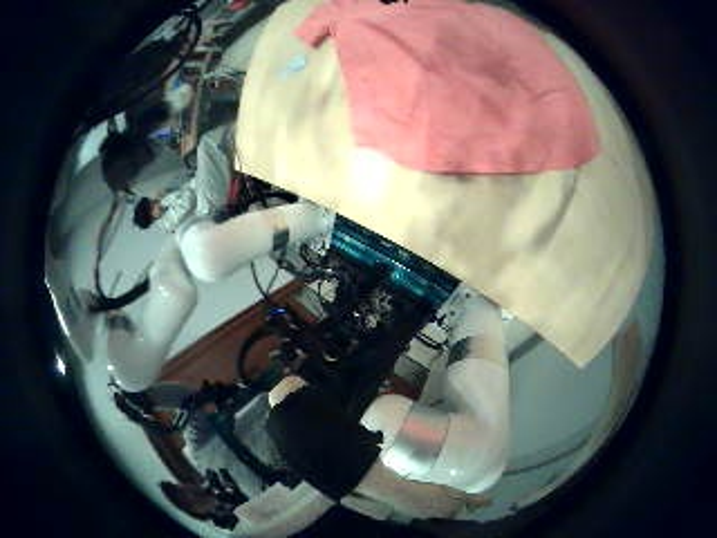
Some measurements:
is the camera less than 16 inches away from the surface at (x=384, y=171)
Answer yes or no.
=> Yes.
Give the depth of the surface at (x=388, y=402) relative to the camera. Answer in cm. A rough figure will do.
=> 15 centimeters.
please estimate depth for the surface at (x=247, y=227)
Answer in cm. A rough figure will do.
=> 28 centimeters.
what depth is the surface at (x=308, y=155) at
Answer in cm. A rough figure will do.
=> 33 centimeters.
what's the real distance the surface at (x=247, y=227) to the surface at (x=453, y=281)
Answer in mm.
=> 414 millimeters.
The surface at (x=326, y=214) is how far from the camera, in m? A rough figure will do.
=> 0.41 meters.
